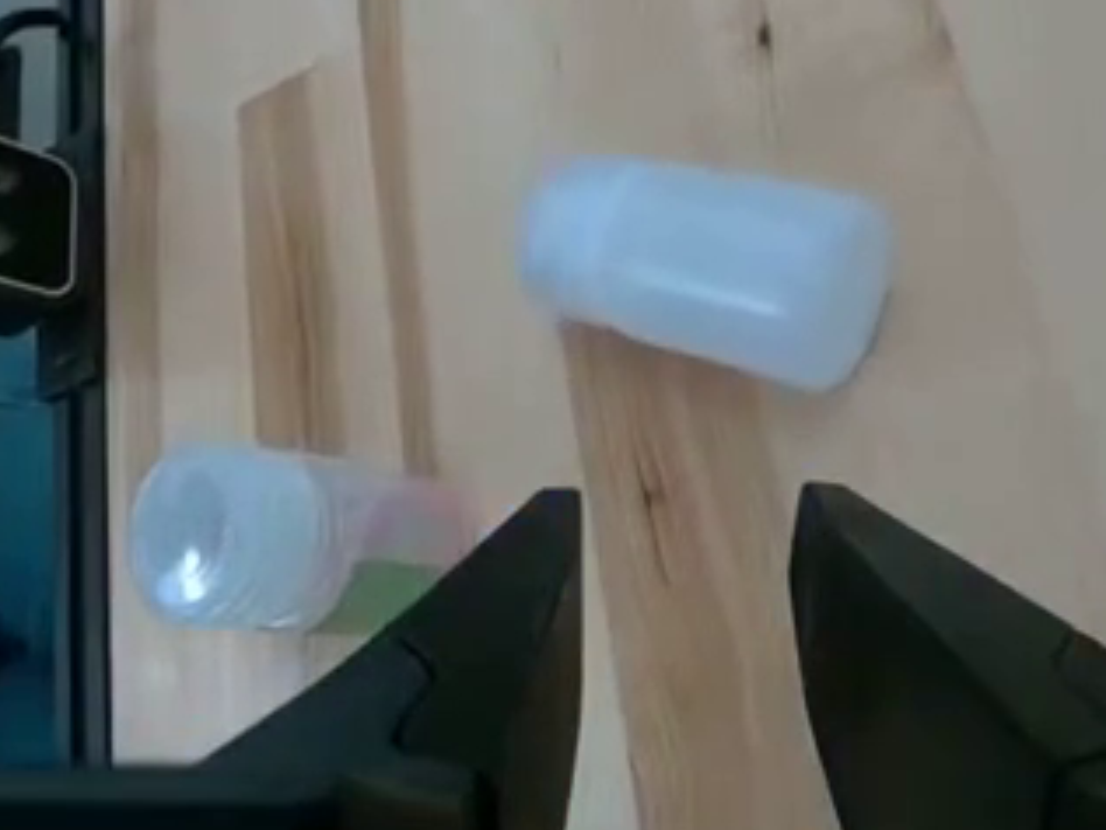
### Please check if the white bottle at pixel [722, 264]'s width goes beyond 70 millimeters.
no

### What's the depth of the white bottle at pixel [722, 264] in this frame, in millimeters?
188

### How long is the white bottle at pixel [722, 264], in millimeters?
65

